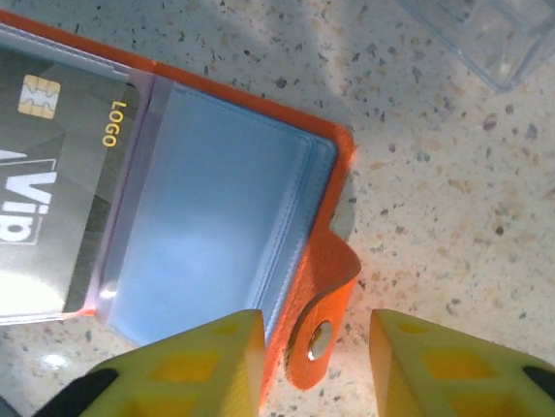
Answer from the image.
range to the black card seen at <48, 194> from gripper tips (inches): 3.8
